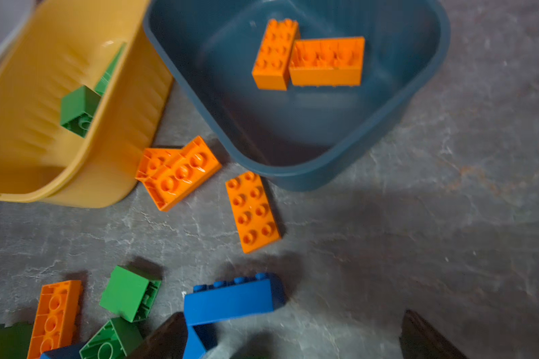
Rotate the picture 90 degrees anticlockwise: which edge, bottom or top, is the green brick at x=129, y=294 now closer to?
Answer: bottom
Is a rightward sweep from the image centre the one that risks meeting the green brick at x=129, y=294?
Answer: no
